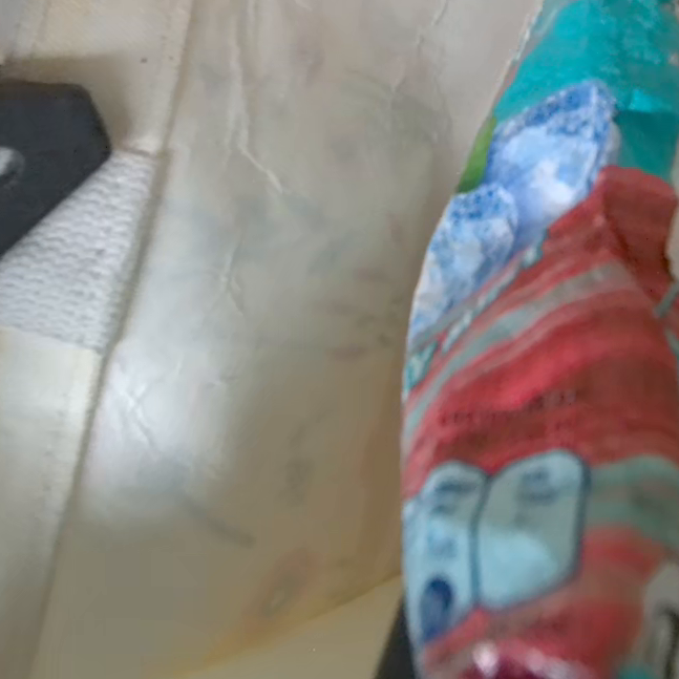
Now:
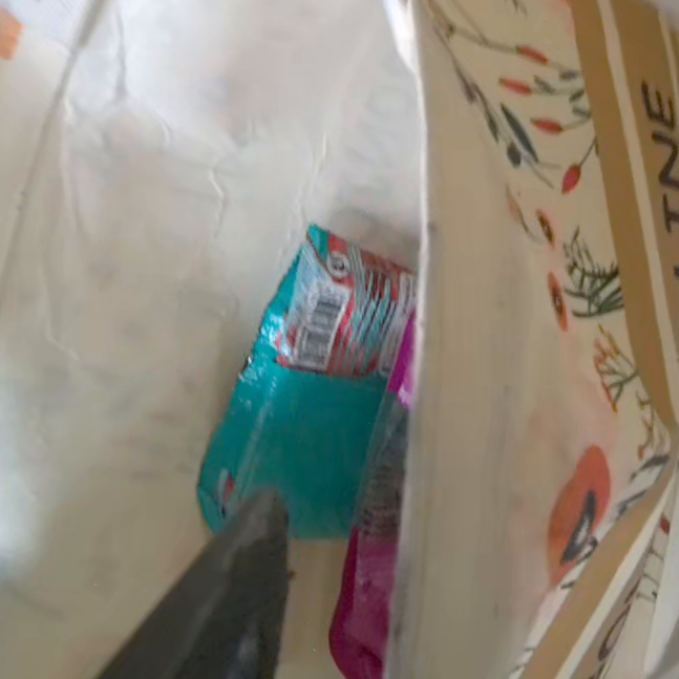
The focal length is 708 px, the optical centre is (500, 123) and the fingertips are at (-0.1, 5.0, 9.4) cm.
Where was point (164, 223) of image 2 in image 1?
out of view
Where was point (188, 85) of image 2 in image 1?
out of view
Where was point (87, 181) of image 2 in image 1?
out of view
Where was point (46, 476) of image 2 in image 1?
[238, 354]
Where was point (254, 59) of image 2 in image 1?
out of view
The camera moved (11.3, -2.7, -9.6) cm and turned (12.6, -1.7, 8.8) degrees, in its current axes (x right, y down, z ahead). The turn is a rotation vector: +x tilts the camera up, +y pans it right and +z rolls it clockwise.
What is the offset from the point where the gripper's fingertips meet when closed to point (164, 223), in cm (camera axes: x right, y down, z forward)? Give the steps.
Match in image 1: out of view, so can't triangulate
Depth ≈ 30.1 cm
Right of the camera ≈ -14.4 cm
Down from the camera ≈ 4.0 cm
From the fingertips = (right, down, depth) - fingertips = (-14.4, 4.0, 30.1) - (-0.1, 5.0, 9.4) = (-14.3, -1.0, 20.7) cm
Between the fingers? no
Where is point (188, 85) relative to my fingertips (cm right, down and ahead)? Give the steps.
Match in image 1: out of view, so can't triangulate
Depth ≈ 29.5 cm
Right of the camera = (x - centre x) * depth / focal length = (188 - 500) * 29.5 / 708 = -13.0 cm
Down from the camera = (y - centre y) * depth / focal length = (85 - 123) * 29.5 / 708 = -1.6 cm
From the fingertips = (right, down, depth) - fingertips = (-13.0, -1.6, 29.5) - (-0.1, 5.0, 9.4) = (-12.9, -6.6, 20.1) cm
Between the fingers? no
